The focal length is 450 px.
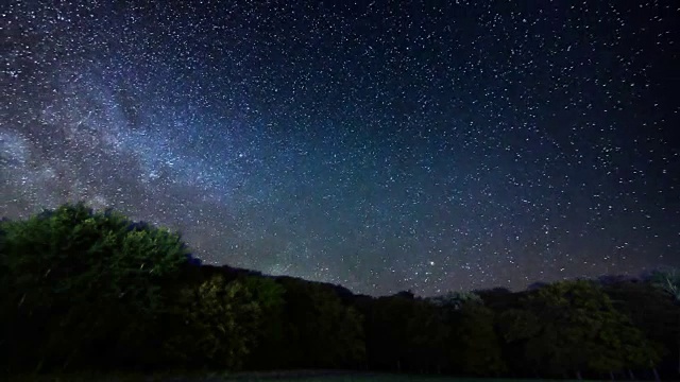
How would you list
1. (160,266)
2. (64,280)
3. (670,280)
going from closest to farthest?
(64,280) < (160,266) < (670,280)

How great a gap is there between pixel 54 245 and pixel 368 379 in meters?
20.1

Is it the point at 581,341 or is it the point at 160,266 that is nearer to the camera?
the point at 160,266

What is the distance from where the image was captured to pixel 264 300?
31.4 metres

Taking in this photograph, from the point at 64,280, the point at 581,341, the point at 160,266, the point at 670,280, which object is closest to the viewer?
the point at 64,280

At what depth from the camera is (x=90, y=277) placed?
70.8 feet

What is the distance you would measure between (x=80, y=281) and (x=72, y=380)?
512cm

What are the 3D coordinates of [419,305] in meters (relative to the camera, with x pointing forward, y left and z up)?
(46.84, -8.31, -11.99)

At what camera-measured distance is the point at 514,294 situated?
56.1 metres

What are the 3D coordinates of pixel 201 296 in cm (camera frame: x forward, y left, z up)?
(2709, 842, -642)

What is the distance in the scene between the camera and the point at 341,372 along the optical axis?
35.2m

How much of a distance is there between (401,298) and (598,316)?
62.5 feet

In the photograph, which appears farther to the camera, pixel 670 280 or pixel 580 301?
pixel 670 280

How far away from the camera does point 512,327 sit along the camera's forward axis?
42.0 m

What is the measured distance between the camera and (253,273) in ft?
125

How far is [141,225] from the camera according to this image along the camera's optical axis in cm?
2566

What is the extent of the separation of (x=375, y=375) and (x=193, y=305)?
18.4m

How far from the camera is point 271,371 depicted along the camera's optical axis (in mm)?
29766

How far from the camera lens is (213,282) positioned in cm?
2788

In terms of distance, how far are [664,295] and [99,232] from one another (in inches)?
1991

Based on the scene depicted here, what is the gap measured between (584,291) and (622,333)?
173 inches

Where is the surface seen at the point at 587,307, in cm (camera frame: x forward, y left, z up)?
(4000, -2215, -1043)

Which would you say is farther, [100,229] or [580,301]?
[580,301]
